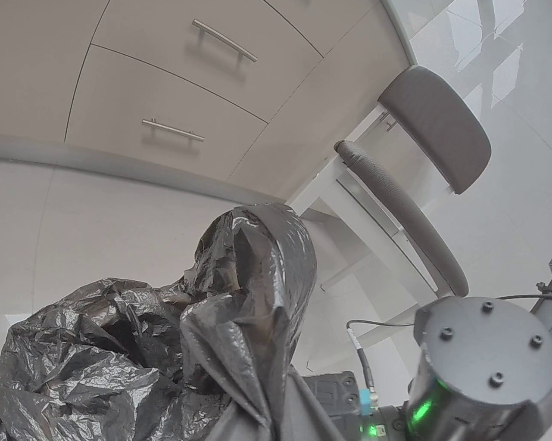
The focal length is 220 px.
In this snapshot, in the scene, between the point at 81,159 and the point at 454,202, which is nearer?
the point at 81,159

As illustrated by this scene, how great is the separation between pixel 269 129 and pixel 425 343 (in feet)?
2.067

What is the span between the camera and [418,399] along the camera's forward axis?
0.066m

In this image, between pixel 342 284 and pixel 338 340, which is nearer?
pixel 338 340

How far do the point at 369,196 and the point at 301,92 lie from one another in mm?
382

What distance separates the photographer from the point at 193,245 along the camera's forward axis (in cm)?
58.4

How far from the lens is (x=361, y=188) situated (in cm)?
33.0

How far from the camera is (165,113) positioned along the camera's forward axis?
0.452 metres

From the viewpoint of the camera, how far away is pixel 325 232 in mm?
1279

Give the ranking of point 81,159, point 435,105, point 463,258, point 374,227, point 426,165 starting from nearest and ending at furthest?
point 374,227 → point 81,159 → point 435,105 → point 463,258 → point 426,165

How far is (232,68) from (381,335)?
2.179 feet

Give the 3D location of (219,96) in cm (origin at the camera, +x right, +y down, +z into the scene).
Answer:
(-12.8, -28.8, 48.0)

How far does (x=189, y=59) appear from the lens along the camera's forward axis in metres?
0.385

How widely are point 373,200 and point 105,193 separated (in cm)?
60.8

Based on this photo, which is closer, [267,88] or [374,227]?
[374,227]

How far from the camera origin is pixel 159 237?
0.524 m

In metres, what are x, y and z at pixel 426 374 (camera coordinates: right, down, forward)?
(0.058, 0.056, 0.062)

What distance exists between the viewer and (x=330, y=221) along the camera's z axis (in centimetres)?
129.9

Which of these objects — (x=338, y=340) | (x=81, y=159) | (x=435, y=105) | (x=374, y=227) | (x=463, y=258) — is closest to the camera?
(x=374, y=227)

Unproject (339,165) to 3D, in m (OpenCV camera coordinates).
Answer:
(0.096, -0.085, 0.335)

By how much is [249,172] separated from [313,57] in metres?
0.380

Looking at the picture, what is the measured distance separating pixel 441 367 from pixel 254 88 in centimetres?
58.2

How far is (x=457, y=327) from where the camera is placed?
68 millimetres
